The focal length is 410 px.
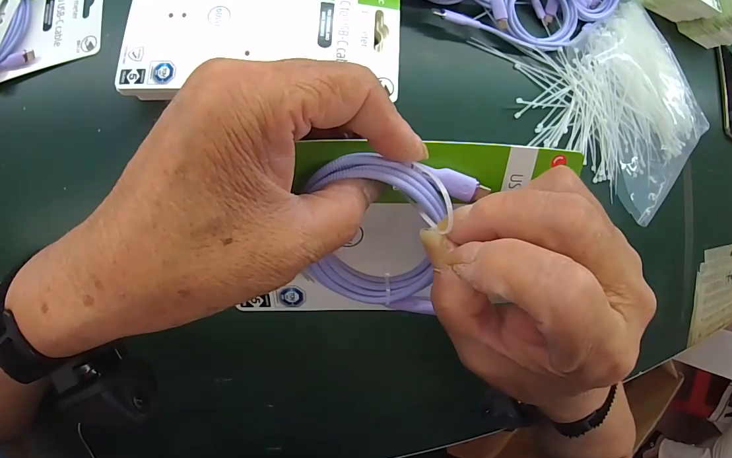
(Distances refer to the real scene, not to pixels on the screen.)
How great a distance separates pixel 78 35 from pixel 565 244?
33.4 cm

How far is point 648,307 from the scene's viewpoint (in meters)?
0.12

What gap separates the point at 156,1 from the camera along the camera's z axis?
0.20m

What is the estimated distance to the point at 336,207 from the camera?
148 millimetres

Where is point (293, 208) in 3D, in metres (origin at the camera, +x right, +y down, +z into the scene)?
(-0.025, -0.007, 0.137)

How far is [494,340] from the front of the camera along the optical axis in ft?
0.50

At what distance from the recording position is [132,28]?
20.1 centimetres

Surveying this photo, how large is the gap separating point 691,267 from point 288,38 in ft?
1.71

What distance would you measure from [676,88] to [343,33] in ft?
1.25

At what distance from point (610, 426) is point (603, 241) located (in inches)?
10.23

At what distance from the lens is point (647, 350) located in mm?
402

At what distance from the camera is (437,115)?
302 mm

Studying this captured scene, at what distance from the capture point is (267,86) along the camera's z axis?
11.0 cm

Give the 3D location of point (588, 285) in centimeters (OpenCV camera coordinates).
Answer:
(6.4, 1.6, 10.3)

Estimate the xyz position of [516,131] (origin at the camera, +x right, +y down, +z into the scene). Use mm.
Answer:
(125, -81, 316)

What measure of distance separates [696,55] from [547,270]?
584 mm

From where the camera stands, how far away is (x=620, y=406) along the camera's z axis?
274 mm
